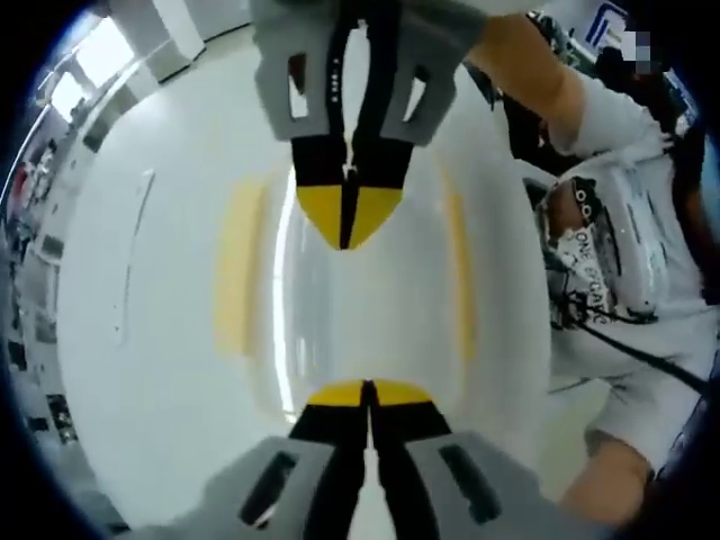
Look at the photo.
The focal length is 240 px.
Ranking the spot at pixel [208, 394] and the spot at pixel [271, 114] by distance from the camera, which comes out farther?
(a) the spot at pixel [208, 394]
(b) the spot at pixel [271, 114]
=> a
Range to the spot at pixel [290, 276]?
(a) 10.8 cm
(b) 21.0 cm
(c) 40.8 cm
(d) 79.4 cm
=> b
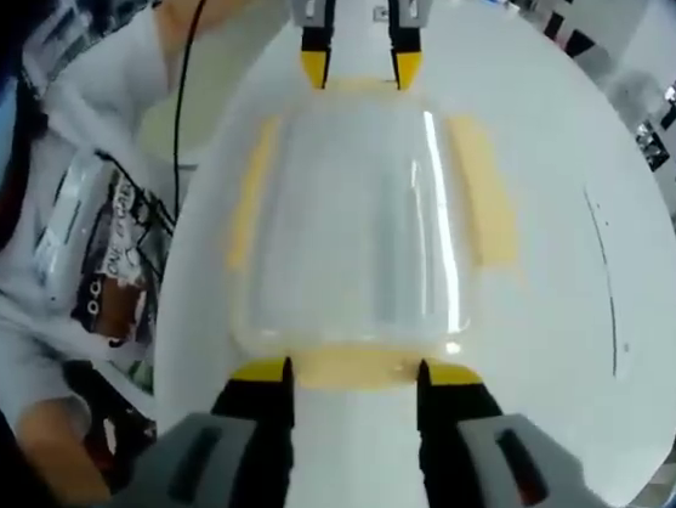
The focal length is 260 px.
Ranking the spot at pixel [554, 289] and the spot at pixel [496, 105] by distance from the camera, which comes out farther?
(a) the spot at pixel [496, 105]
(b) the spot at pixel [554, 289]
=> a
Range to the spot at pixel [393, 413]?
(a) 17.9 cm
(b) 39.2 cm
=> a
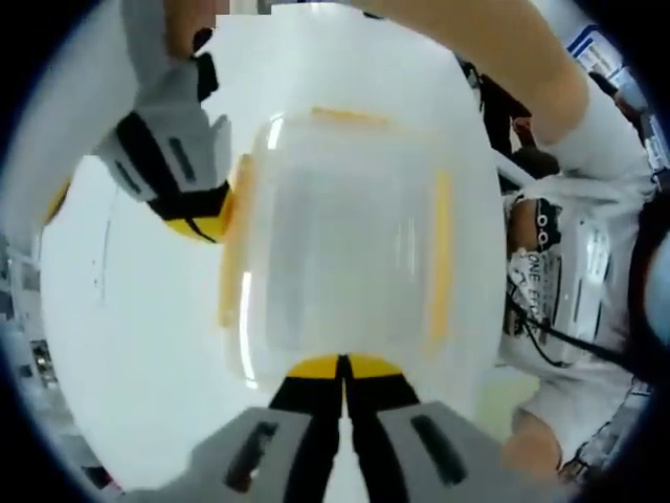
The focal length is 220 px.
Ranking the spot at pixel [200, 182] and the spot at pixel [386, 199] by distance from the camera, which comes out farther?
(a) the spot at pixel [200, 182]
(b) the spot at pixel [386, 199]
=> b
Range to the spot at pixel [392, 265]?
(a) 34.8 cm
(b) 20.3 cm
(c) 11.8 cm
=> b
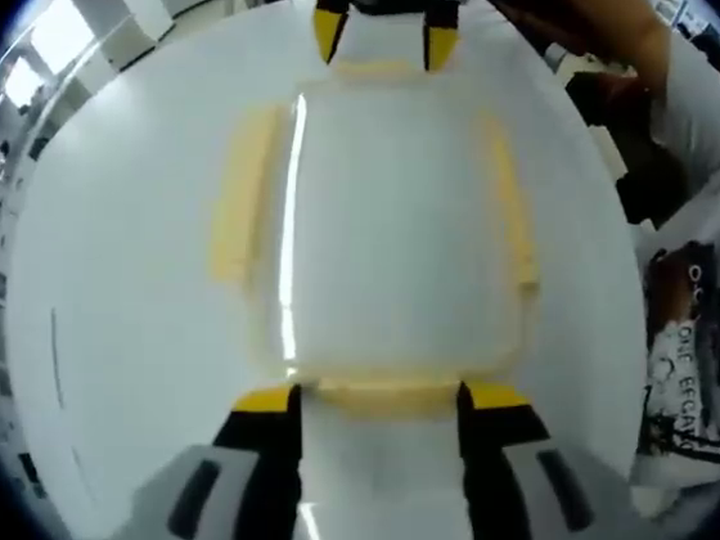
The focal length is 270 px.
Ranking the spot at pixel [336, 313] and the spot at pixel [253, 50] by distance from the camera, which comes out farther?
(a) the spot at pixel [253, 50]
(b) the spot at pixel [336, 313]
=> a
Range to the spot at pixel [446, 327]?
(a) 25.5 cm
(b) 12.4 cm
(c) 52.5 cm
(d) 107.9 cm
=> b
